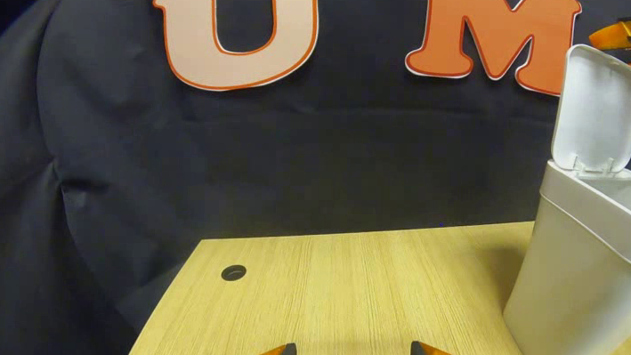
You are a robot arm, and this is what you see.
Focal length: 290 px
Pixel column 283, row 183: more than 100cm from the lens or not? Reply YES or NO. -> NO
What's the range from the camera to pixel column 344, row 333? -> 14.6in
